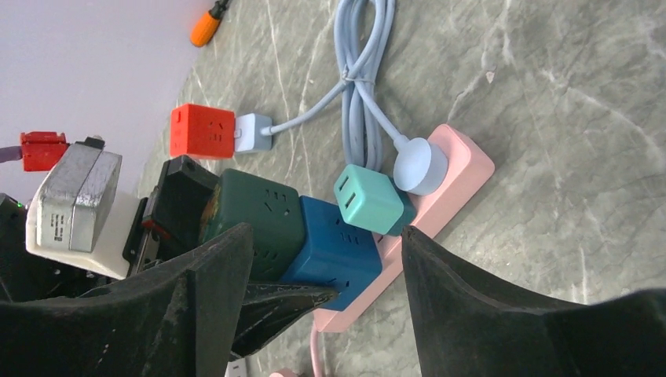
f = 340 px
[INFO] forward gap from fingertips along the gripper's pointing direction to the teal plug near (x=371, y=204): 1.9 inches
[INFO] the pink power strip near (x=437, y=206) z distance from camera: 8.8 inches
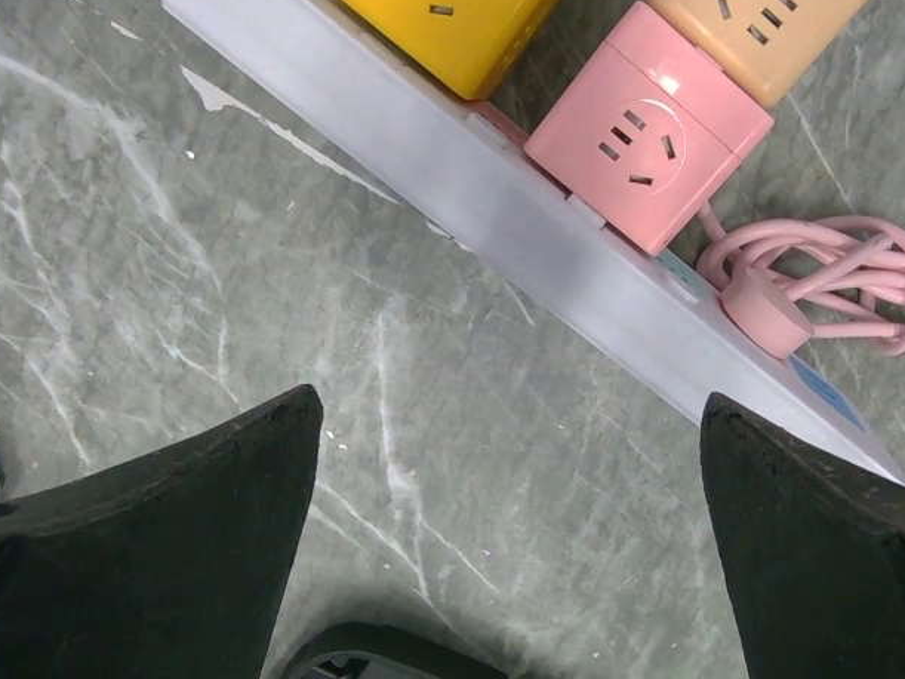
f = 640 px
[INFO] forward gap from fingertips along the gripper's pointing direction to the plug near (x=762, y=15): 4.9 inches
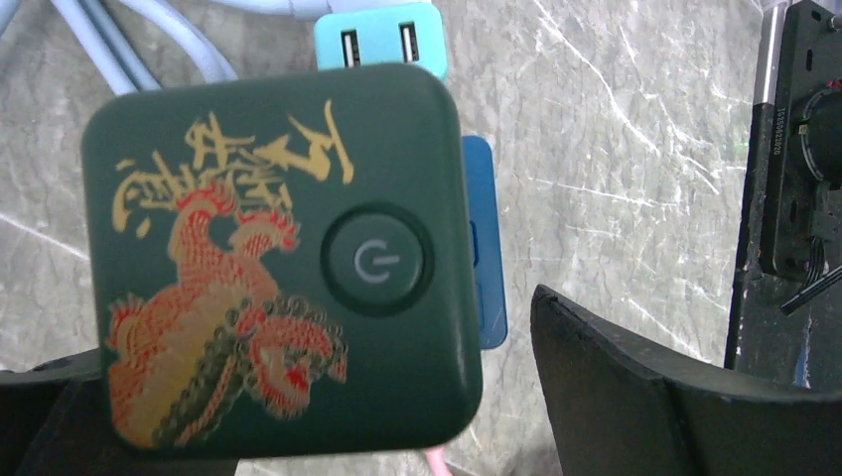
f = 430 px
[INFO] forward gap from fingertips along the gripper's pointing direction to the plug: 1.9 inches
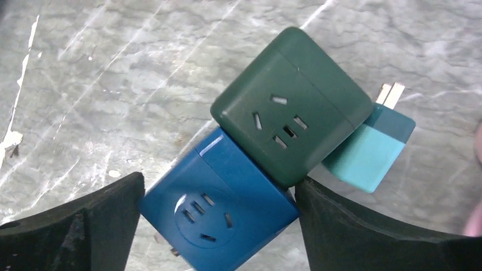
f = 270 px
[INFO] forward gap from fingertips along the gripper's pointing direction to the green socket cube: 0.3 inches
